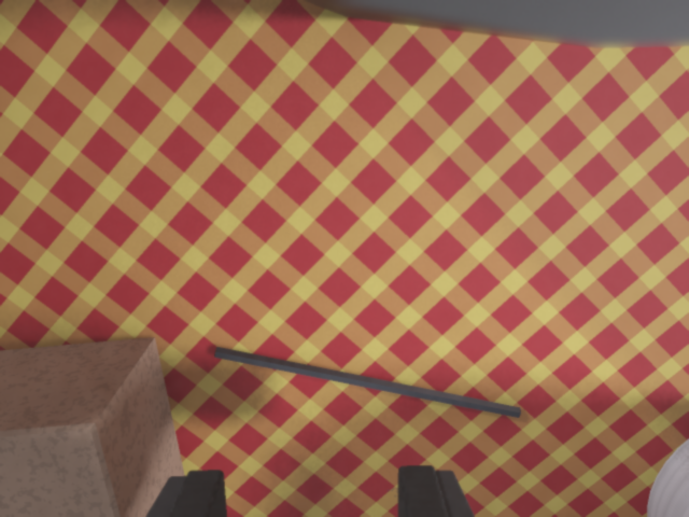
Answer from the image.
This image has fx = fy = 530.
Which is closest to the camera between the spot at [666, 509] and the spot at [238, 42]?
Answer:
The spot at [238, 42].
Judging from the image, how far is the spot at [626, 217] from the spot at [271, 73] in millimetres?
Answer:
93 mm.
How far would I have to move to get from the spot at [238, 42] to the spot at [666, 509] in a straight line in millimetres?
Answer:
167 mm.
Distance between the spot at [360, 110] and the spot at [167, 176] please
Report lengths in millimetres.
Answer:
48 mm.
What is the distance between the camera and the spot at [167, 176] in millimetres?
Answer:
126 mm.
depth from camera for the spot at [360, 110]
Report lengths in millimetres.
Answer:
123 mm.
